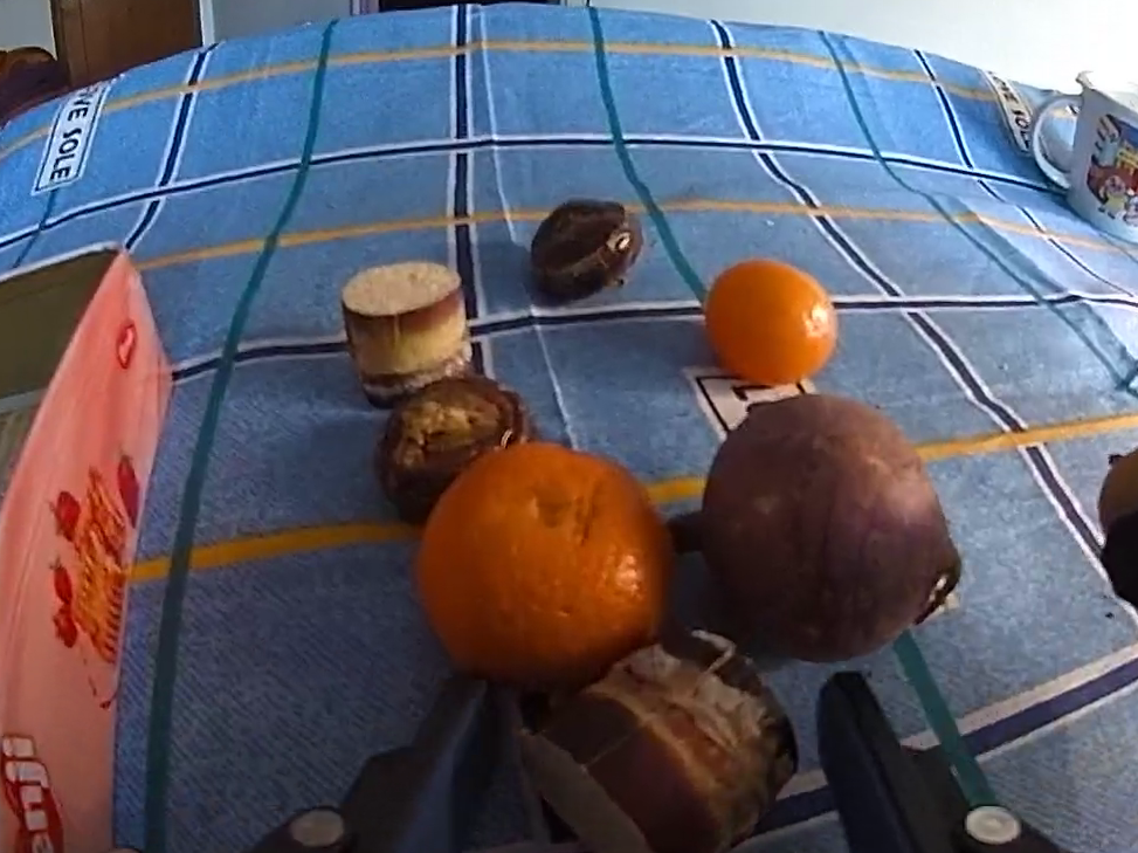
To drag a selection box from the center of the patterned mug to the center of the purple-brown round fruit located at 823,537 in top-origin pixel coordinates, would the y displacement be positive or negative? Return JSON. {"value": "positive"}
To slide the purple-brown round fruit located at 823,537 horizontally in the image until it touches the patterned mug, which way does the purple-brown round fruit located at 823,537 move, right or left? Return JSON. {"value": "right"}
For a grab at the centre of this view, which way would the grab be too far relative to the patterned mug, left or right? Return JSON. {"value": "left"}
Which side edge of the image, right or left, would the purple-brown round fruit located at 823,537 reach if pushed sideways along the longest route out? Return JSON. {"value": "left"}
